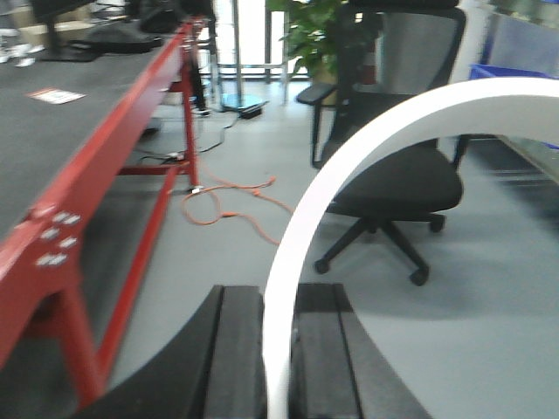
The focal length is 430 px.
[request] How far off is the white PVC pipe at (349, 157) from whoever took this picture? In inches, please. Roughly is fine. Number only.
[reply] 4
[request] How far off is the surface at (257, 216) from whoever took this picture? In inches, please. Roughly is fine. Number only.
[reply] 80
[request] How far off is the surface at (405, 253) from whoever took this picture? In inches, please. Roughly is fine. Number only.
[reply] 67
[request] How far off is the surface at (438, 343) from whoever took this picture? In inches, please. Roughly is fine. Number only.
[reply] 56
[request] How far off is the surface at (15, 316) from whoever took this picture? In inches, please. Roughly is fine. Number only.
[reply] 23
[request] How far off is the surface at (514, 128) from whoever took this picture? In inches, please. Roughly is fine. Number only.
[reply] 5
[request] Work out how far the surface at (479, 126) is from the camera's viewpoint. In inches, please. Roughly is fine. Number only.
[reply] 5
